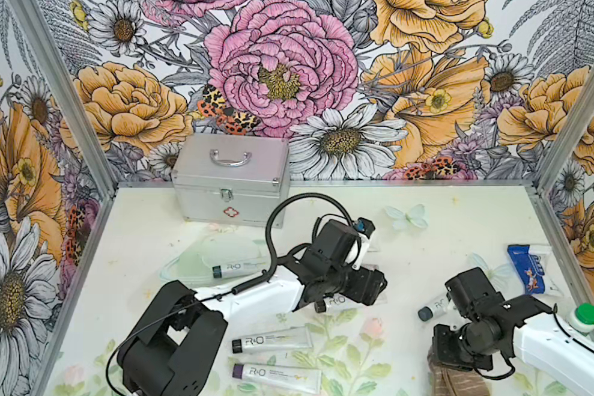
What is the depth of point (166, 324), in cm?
56.3
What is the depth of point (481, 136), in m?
1.16
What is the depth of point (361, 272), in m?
0.83
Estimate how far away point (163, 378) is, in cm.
50.5
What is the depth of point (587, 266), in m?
1.10
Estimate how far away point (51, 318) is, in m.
1.01
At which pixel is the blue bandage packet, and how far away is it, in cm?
(531, 270), 102.1 cm
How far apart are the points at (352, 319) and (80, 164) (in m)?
0.77
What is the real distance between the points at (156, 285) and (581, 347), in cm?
83.9
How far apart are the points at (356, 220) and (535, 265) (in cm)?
47.2
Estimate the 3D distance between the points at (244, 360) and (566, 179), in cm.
92.4
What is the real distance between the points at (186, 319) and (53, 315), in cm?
63.5
